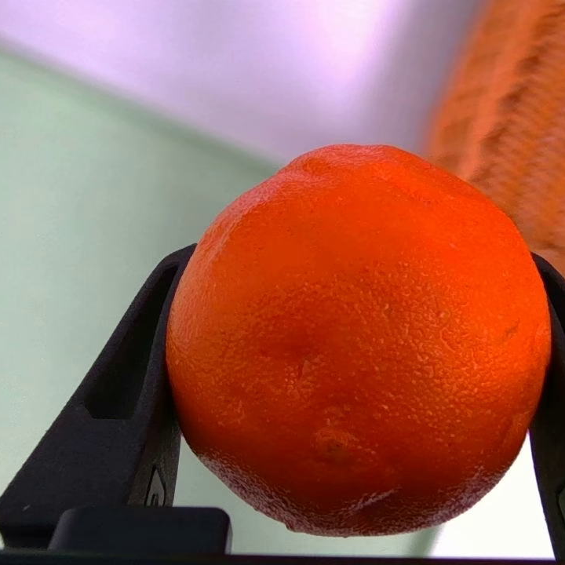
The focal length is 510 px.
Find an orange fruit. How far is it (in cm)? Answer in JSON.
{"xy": [362, 334], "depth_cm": 7.1}
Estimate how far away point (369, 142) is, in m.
0.261
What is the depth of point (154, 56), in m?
0.258
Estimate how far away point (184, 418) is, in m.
0.085
